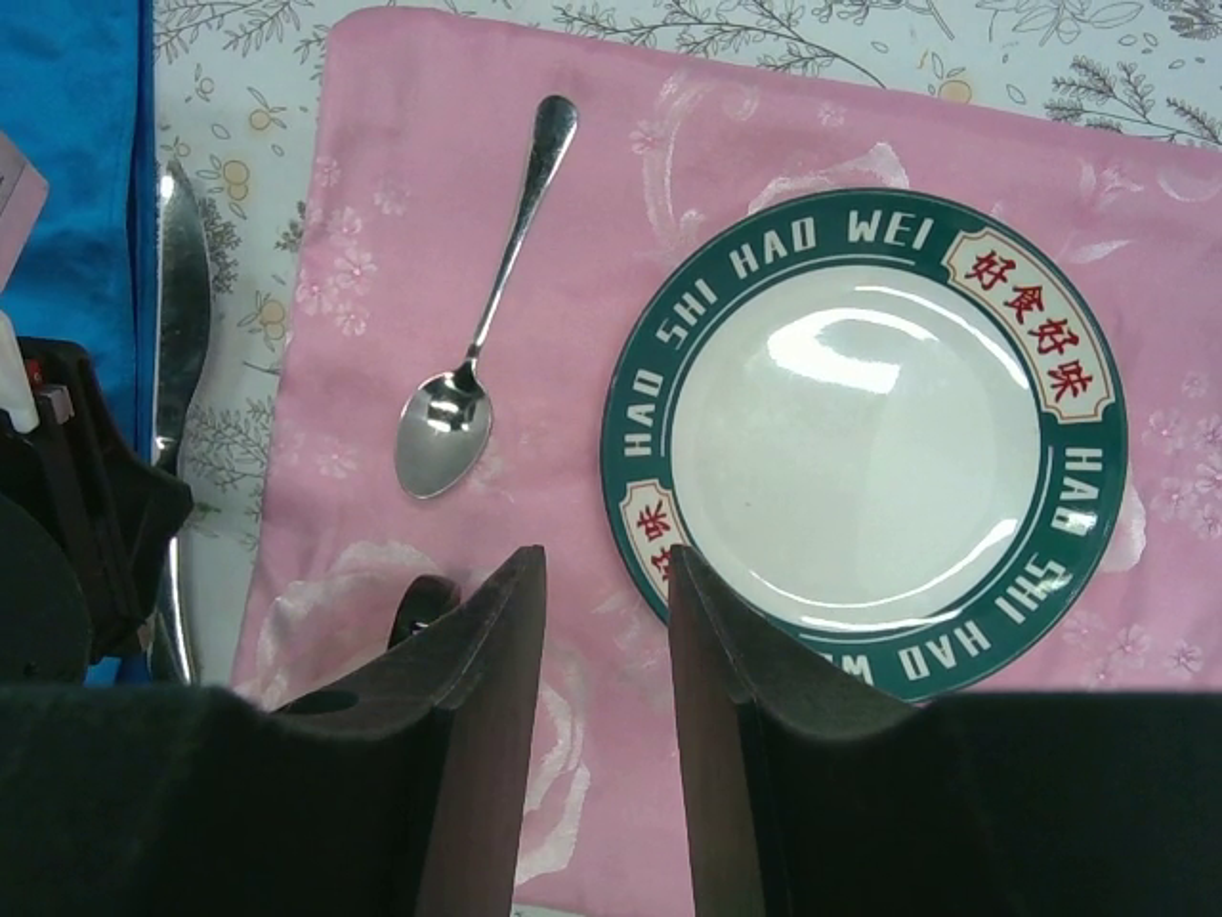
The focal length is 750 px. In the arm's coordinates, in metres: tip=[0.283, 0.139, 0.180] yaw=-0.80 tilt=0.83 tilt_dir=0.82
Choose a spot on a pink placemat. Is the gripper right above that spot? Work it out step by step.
Pink placemat: at (690, 144)
Where the gripper would land: (629, 499)
Error right in the picture ≈ 0.023 m
Error up in the picture ≈ 0.142 m
Picture right, in the arm's axes = (cos(yaw), sin(yaw)) = (cos(-0.80), sin(-0.80)) = (0.697, -0.717)
Picture up, in the arm's axes = (-sin(yaw), cos(yaw)) = (0.717, 0.697)
Move = error right × picture right + error up × picture up = 0.023 × (0.697, -0.717) + 0.142 × (0.717, 0.697) = (0.118, 0.082) m
Target = tip + move = (0.283, 0.139) + (0.118, 0.082) = (0.401, 0.221) m
Length of the move = √(0.118² + 0.082²) = 0.144 m
Lined up (within 0.02 m)? 0.144 ≥ 0.02, so no
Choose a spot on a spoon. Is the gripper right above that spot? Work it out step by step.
Spoon: at (447, 415)
Where the gripper would land: (629, 499)
Error right in the picture ≈ -0.073 m
Error up in the picture ≈ 0.033 m
Picture right, in the arm's axes = (cos(yaw), sin(yaw)) = (cos(-0.80), sin(-0.80)) = (0.697, -0.717)
Picture up, in the arm's axes = (-sin(yaw), cos(yaw)) = (0.717, 0.697)
Move = error right × picture right + error up × picture up = -0.073 × (0.697, -0.717) + 0.033 × (0.717, 0.697) = (-0.027, 0.075) m
Target = tip + move = (0.283, 0.139) + (-0.027, 0.075) = (0.256, 0.214) m
Length of the move = √((-0.027)² + 0.075²) = 0.080 m
Lined up (within 0.02 m)? 0.080 ≥ 0.02, so no
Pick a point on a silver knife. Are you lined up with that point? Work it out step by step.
Silver knife: at (184, 281)
Where the gripper would land: (629, 499)
Error right in the picture ≈ -0.190 m
Error up in the picture ≈ 0.090 m
Picture right, in the arm's axes = (cos(yaw), sin(yaw)) = (cos(-0.80), sin(-0.80)) = (0.697, -0.717)
Picture up, in the arm's axes = (-sin(yaw), cos(yaw)) = (0.717, 0.697)
Move = error right × picture right + error up × picture up = -0.190 × (0.697, -0.717) + 0.090 × (0.717, 0.697) = (-0.068, 0.199) m
Target = tip + move = (0.283, 0.139) + (-0.068, 0.199) = (0.215, 0.338) m
Length of the move = √((-0.068)² + 0.199²) = 0.210 m
Lined up (within 0.02 m)? 0.210 ≥ 0.02, so no
